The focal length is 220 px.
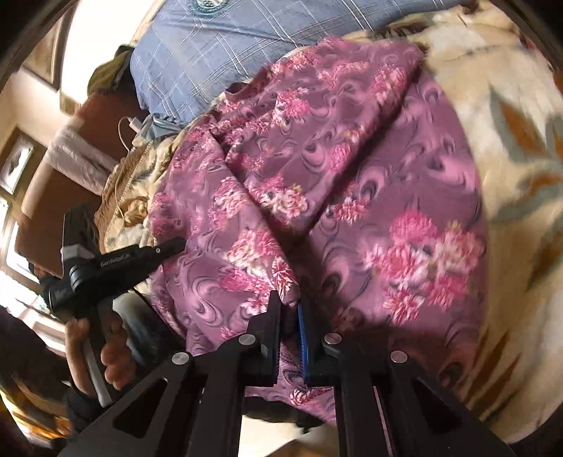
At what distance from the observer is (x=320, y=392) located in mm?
88

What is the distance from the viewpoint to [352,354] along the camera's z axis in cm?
6.7

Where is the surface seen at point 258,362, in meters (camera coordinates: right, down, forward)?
(-0.009, 0.043, 0.068)

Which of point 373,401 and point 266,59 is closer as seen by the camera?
point 373,401

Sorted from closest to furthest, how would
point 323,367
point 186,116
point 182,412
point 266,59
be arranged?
1. point 182,412
2. point 323,367
3. point 266,59
4. point 186,116

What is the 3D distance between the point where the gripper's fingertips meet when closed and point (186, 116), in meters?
0.628

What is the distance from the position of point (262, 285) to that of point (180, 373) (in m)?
0.074

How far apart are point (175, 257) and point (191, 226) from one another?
3.4cm

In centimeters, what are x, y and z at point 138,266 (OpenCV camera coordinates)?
(-13.7, 2.4, 16.7)

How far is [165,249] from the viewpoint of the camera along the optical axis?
0.177 metres

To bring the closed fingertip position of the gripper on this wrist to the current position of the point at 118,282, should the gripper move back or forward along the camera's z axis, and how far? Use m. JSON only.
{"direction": "forward", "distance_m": 0.031}

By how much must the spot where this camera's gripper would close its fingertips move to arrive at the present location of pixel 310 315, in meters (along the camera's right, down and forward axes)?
(0.010, -0.003, -0.037)

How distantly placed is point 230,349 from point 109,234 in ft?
1.681

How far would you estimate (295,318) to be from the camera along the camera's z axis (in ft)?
0.335

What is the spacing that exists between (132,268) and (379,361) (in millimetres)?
203

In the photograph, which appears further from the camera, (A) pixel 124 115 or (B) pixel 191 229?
(A) pixel 124 115

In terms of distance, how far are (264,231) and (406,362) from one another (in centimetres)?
10.2

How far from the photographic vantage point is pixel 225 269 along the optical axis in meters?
0.146

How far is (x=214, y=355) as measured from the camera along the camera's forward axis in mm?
66

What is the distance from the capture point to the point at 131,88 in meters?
0.556

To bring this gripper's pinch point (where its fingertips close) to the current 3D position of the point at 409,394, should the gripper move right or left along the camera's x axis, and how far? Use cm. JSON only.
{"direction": "right", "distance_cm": 3.7}

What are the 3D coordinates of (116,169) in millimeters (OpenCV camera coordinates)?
(-480, -203, 452)

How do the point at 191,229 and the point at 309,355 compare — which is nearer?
the point at 309,355

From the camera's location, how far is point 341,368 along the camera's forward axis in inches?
2.42

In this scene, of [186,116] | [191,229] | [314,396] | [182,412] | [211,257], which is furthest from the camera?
[186,116]

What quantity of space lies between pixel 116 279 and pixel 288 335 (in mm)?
171

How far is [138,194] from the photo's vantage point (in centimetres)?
41.9
